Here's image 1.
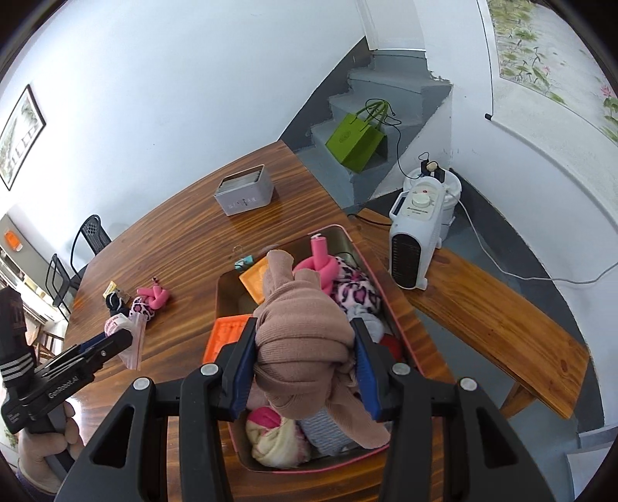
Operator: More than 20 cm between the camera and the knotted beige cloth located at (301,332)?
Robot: No.
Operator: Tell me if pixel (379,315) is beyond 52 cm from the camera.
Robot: No.
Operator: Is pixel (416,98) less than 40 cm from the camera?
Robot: No.
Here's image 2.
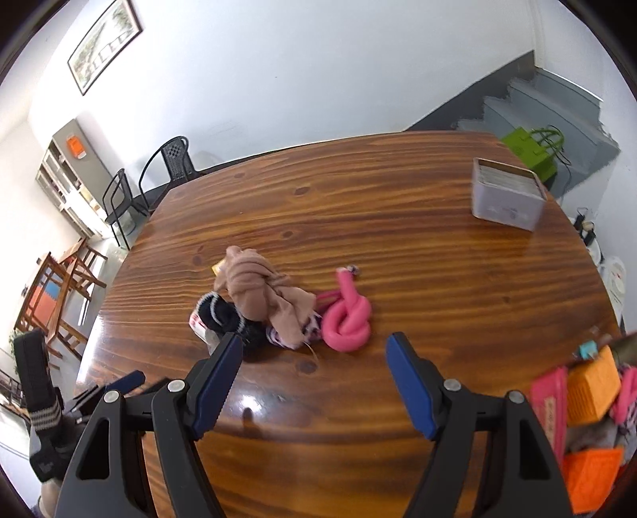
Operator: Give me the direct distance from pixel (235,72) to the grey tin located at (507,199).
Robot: 185.3 cm.
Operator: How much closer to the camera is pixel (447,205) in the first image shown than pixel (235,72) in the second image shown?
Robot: 31.2 cm.
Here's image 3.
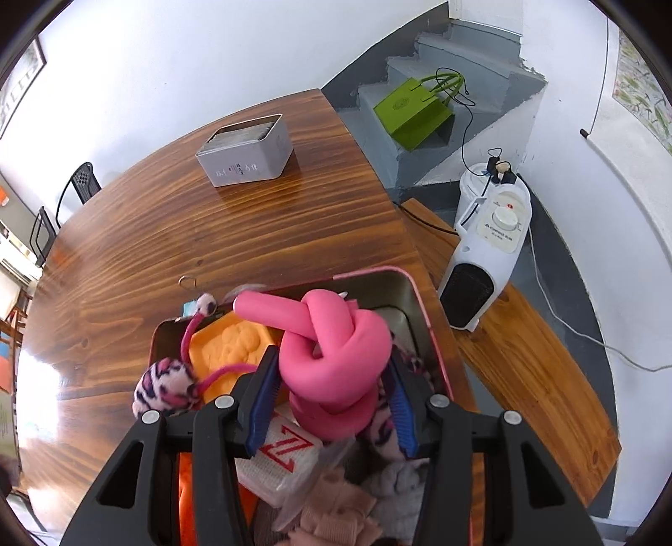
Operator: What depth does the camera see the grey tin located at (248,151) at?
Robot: 26.3 cm.
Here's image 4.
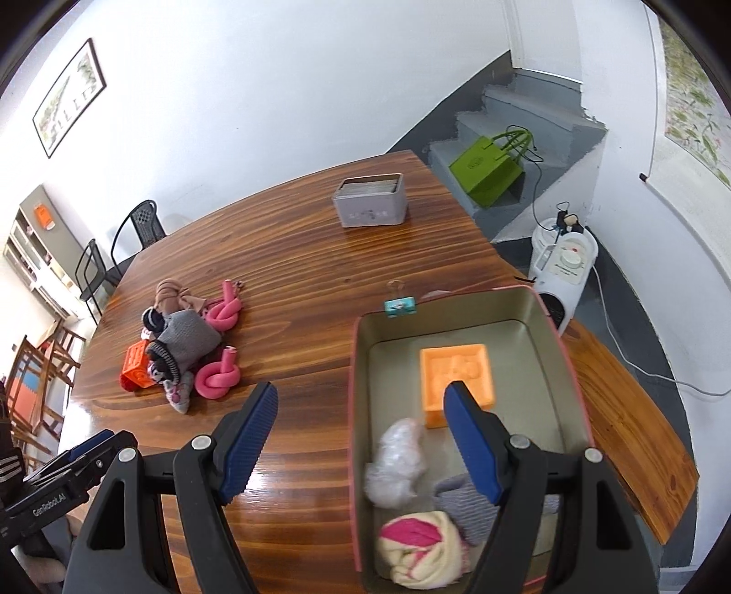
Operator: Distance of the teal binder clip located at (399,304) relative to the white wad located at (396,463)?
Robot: 13.6 cm.
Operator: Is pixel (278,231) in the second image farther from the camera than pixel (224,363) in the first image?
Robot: Yes.
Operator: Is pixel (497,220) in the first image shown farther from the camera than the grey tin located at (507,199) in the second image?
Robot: Yes.
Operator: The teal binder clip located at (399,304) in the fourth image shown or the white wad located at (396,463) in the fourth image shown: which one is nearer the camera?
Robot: The white wad.
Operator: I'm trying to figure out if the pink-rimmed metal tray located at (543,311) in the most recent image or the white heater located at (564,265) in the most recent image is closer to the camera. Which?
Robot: The pink-rimmed metal tray.
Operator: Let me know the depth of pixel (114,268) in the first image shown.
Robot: 57.6 cm.
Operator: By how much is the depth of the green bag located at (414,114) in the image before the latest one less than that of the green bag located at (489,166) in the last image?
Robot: 17.3 cm.
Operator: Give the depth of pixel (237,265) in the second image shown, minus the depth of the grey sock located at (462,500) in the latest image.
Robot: 7.4 cm.
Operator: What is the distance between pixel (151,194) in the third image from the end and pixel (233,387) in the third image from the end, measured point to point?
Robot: 290.6 cm.
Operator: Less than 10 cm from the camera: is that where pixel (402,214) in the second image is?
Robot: No.
